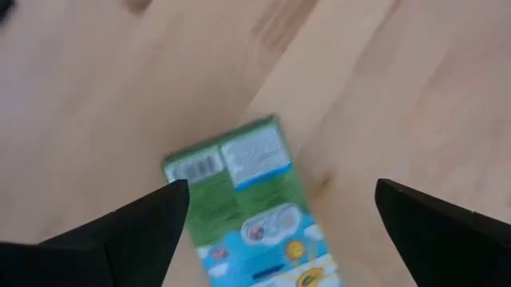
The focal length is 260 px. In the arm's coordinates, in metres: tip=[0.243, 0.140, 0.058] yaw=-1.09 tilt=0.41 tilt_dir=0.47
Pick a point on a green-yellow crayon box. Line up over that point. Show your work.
Green-yellow crayon box: pixel (243, 198)
Going straight down, the gripper lands at: (274, 180)
Gap right in the image ≈ -0.018 m
Gap up in the image ≈ -0.010 m
Image right, in the arm's axes = (cos(yaw), sin(yaw)) = (cos(-1.09), sin(-1.09)) = (0.462, -0.887)
Image up, in the arm's axes = (-sin(yaw), cos(yaw)) = (0.887, 0.462)
Move = gap right × image right + gap up × image up = -0.018 × (0.462, -0.887) + (-0.010) × (0.887, 0.462) = (-0.017, 0.011) m
New position = tip + move = (0.243, 0.140) + (-0.017, 0.011) = (0.226, 0.151) m
Length of the move = √((-0.017)² + 0.011²) = 0.02025 m
Already lined up (within 0.02 m)? 0.02025 ≥ 0.02, so no
